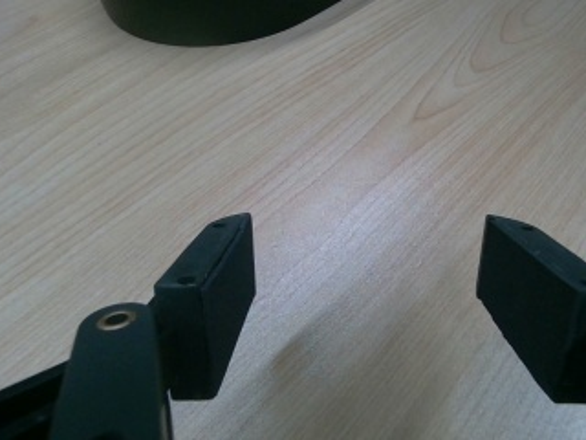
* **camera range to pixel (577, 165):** 15cm
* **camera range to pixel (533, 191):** 14cm
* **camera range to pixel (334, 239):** 14cm
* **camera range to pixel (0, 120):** 19cm
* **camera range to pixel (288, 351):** 12cm
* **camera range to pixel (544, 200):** 14cm
